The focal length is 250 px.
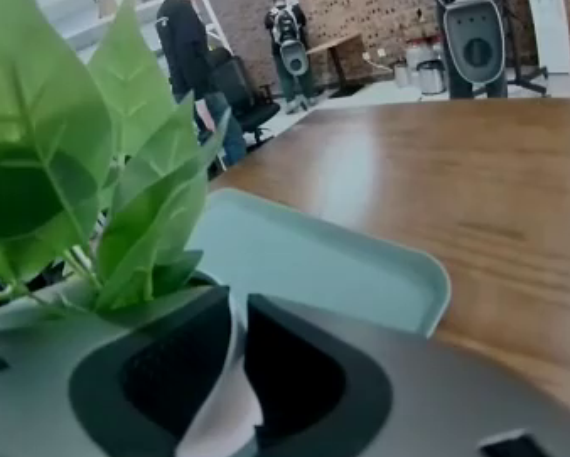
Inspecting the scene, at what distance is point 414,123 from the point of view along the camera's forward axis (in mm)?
380

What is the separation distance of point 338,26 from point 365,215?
3760mm

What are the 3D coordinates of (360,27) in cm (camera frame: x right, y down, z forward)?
(110.8, -250.4, 263.2)

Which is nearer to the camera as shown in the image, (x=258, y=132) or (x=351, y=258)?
(x=351, y=258)

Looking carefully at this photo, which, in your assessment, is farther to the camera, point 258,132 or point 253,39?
point 253,39

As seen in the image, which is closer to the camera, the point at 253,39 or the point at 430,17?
the point at 430,17

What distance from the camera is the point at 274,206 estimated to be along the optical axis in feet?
1.028

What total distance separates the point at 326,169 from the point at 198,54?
124.9cm

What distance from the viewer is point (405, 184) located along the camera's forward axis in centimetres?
28.5

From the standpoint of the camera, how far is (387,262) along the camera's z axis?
0.705 feet

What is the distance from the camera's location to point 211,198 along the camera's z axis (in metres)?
0.404

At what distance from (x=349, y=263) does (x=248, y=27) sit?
5193mm

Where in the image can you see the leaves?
(37, 149)

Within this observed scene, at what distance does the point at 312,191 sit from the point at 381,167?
9.6 cm

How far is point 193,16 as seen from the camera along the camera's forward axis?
3.325ft

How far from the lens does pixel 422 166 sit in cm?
29.7

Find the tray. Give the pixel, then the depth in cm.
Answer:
(356, 257), 23.5 cm

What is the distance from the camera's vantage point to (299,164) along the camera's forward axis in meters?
0.412

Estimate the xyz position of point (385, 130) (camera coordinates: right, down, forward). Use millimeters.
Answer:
(173, -154, 400)
